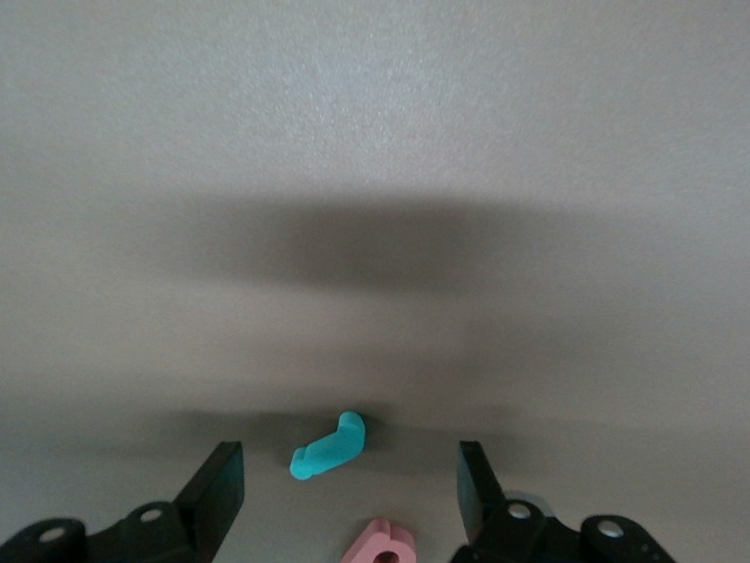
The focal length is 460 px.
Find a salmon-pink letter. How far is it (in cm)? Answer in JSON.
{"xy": [381, 541], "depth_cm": 18.4}
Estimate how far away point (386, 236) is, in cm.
15.8
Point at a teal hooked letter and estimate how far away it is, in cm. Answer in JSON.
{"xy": [328, 446], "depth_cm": 17.2}
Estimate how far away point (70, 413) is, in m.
0.17
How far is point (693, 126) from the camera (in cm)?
14.9
